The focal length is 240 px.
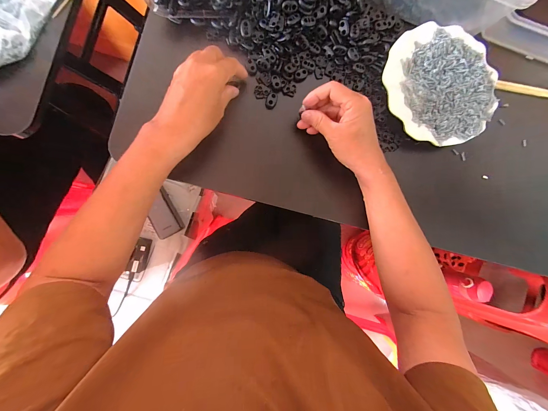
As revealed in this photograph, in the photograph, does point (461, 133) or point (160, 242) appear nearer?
point (461, 133)

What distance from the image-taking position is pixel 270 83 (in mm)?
348

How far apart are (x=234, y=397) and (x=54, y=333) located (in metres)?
0.157

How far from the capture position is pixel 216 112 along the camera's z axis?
292 mm

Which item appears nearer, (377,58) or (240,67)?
(240,67)

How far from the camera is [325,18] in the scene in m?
0.343

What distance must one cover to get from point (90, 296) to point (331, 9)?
463 millimetres

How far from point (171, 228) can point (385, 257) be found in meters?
0.460

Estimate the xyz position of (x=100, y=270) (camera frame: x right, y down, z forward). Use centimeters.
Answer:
(-19.5, 7.3, 27.2)

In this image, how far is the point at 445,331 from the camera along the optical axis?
295 mm

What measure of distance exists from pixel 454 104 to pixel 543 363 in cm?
168.2

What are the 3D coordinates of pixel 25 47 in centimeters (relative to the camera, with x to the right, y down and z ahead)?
(-31.3, -20.0, 30.5)

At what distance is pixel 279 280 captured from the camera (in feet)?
1.262

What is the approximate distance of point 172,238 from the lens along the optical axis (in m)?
0.608

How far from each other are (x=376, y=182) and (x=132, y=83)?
0.356 meters

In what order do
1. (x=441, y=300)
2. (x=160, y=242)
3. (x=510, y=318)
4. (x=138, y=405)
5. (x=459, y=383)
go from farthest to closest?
(x=510, y=318) → (x=160, y=242) → (x=441, y=300) → (x=459, y=383) → (x=138, y=405)

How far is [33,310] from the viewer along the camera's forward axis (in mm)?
210

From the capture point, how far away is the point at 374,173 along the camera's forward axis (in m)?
0.301

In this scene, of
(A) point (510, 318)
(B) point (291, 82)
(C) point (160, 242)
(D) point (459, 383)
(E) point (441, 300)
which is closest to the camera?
(D) point (459, 383)

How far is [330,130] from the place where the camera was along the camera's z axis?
0.308 metres

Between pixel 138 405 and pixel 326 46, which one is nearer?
pixel 138 405

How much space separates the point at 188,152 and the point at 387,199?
0.824 ft

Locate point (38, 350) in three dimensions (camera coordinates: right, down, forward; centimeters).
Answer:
(-17.9, 11.0, 18.4)
